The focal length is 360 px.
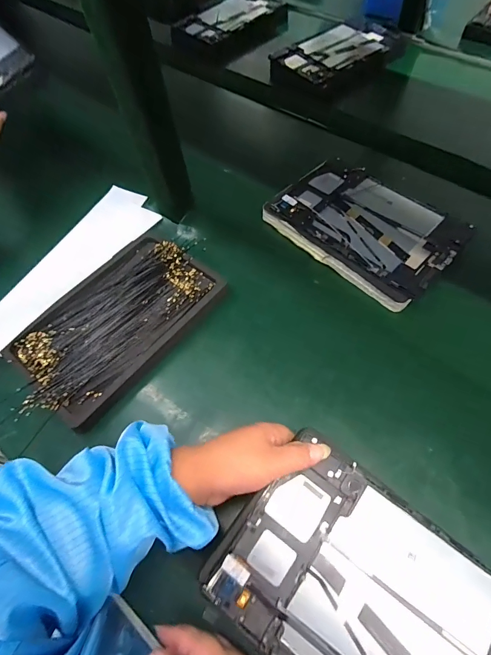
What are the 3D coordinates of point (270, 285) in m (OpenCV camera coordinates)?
(0.034, -0.054, 0.476)

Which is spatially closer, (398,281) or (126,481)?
(126,481)

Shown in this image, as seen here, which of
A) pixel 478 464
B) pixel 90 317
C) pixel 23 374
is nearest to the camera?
pixel 478 464

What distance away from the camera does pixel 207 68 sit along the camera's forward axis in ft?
2.719

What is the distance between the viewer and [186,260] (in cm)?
49.1

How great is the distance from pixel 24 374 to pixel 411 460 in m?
0.431

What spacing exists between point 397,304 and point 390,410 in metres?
0.136

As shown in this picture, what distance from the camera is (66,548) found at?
253 millimetres

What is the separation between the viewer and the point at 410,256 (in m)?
0.465

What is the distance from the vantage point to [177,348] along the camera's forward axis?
439 millimetres

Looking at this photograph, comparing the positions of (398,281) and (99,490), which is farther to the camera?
(398,281)

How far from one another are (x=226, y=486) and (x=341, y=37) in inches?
34.59

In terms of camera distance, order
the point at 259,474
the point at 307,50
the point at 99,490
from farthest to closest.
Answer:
the point at 307,50 > the point at 259,474 > the point at 99,490

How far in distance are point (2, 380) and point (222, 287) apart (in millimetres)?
277

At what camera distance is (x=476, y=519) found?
32.8 cm

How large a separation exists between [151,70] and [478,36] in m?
0.738

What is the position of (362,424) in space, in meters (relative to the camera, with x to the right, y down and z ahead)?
(0.125, 0.104, 0.381)

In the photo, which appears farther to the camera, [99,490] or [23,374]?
[23,374]

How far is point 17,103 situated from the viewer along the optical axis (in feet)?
1.688

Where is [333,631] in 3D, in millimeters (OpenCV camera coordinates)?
(66, 227, 263)

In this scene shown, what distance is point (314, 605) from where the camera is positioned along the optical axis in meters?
0.270

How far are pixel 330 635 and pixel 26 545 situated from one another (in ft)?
0.745

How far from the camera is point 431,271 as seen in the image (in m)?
0.451
